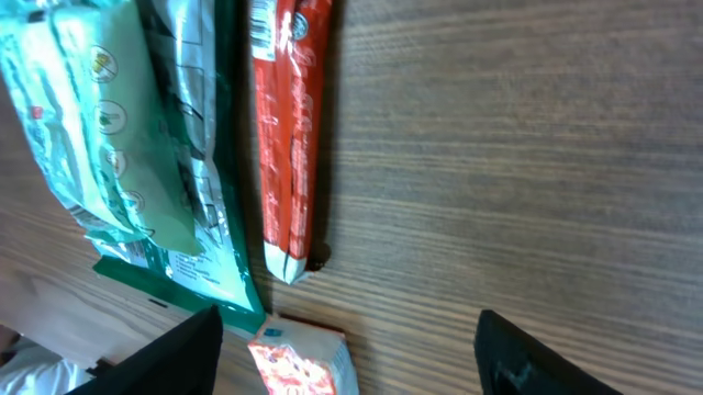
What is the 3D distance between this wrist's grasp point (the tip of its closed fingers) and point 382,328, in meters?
0.094

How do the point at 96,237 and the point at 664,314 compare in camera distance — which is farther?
the point at 96,237

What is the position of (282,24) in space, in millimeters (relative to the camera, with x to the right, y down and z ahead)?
(-22, -58, 120)

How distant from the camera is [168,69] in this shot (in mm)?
148

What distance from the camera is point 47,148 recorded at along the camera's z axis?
0.486 ft

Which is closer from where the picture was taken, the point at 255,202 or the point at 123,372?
the point at 123,372

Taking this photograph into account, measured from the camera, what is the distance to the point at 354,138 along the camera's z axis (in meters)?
0.139

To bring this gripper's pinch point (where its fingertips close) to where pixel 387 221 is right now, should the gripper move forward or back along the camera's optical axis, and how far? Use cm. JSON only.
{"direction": "forward", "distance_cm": 5.5}

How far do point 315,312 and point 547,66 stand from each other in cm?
16.1

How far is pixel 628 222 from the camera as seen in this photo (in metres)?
0.109

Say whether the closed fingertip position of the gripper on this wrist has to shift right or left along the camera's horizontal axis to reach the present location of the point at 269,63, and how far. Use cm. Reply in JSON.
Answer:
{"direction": "left", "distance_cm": 2.8}

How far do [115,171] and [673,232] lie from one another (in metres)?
0.196

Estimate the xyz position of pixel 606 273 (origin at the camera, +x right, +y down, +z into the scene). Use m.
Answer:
(0.087, 0.026, 0.119)

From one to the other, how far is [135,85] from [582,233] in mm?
171

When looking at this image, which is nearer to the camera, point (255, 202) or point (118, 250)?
point (255, 202)

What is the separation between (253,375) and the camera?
0.899 feet

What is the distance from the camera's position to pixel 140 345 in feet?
1.183

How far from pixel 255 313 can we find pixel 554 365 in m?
0.184

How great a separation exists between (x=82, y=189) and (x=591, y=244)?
0.201m

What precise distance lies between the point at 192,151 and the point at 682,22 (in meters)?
0.166

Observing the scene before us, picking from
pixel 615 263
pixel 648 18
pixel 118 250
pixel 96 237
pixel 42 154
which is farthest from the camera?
pixel 118 250

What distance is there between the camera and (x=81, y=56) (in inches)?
5.11

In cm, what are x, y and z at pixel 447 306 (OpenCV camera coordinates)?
(4.4, 4.8, 15.6)

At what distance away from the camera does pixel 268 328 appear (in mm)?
206

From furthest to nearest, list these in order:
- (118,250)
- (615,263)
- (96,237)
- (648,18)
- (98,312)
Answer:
(98,312), (118,250), (96,237), (615,263), (648,18)

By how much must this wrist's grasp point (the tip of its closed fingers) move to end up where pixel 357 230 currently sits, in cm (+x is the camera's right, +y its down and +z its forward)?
(0.4, -2.0, 6.5)

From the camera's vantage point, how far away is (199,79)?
140mm
